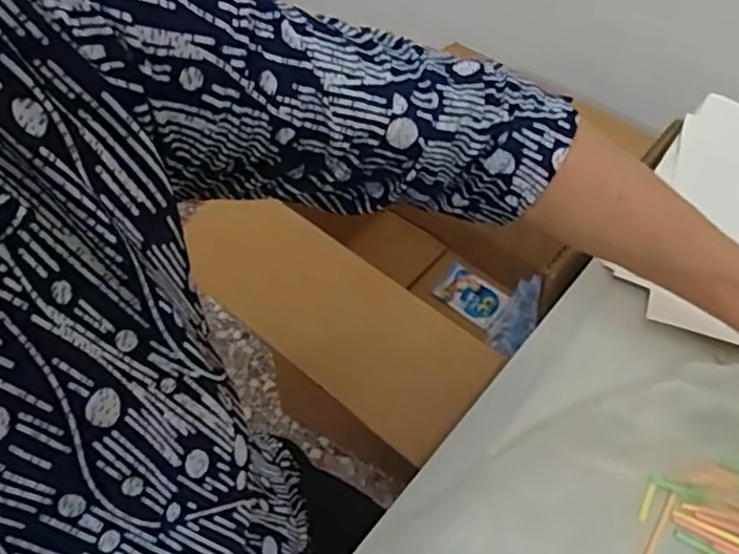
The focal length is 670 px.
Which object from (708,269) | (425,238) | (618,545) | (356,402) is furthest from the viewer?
(425,238)

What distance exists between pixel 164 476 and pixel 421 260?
772mm

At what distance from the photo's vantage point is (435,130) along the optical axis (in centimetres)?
32.7

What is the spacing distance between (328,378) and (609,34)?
0.750 metres

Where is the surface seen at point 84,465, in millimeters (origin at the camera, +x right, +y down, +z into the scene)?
(-110, 73, 259)

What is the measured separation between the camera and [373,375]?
0.613m

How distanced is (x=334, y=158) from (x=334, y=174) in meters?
0.012

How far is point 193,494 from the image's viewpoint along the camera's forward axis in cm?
31.7

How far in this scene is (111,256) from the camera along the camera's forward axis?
24.0 cm

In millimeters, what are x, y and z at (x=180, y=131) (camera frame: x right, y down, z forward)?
(-73, -56, 259)

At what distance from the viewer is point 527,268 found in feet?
3.068

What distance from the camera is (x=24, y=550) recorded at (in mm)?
243

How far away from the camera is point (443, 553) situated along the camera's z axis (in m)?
0.399

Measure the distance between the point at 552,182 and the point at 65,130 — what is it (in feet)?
0.767

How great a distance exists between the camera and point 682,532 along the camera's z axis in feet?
1.329

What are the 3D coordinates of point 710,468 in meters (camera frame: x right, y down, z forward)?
(0.212, 0.119, 0.417)

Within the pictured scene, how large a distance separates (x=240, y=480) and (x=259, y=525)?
0.311 ft

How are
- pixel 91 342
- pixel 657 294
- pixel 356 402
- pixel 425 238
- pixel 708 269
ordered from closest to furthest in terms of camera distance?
1. pixel 91 342
2. pixel 708 269
3. pixel 657 294
4. pixel 356 402
5. pixel 425 238

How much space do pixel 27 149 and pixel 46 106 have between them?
1.5 centimetres

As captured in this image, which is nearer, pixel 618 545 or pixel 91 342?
pixel 91 342

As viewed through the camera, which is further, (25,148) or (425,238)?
(425,238)

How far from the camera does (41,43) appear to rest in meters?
0.202

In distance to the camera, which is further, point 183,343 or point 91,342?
point 183,343
